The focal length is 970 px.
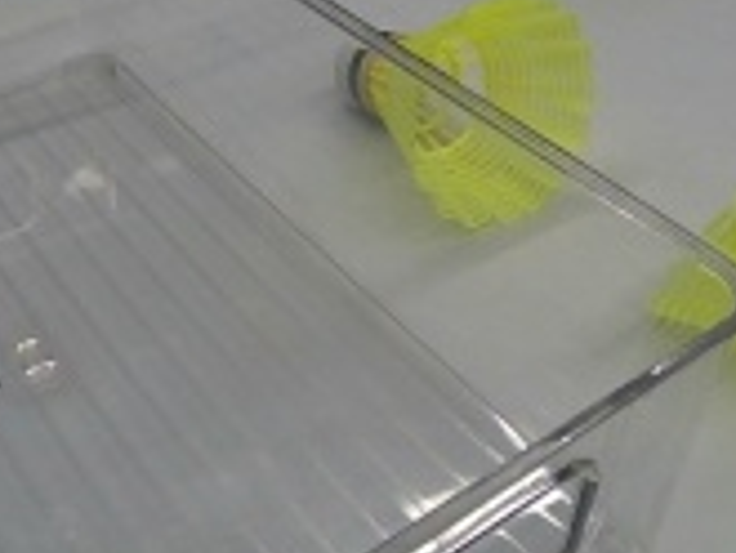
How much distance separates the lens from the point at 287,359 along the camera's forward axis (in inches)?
9.29

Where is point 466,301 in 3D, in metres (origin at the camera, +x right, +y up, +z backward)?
(0.026, -0.006, -0.251)

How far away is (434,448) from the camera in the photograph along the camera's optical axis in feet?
0.710

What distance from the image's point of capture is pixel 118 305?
249 mm

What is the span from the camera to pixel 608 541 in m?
0.196

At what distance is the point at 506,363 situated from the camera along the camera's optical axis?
23.6cm

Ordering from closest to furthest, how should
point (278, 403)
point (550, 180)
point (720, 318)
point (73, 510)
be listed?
1. point (720, 318)
2. point (550, 180)
3. point (73, 510)
4. point (278, 403)

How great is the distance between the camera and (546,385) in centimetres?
23.1

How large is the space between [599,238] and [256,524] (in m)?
0.092

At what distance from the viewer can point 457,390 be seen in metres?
0.229

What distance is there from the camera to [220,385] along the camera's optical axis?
0.753ft

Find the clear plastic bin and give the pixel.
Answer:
(144, 341)

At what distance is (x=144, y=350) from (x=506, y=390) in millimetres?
88

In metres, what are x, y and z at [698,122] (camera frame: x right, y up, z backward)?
(0.110, 0.051, -0.315)

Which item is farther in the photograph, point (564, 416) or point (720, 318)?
point (564, 416)

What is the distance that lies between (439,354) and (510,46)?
91 millimetres

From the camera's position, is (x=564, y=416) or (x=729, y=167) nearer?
(x=564, y=416)

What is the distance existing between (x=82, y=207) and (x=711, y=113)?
20.3 centimetres
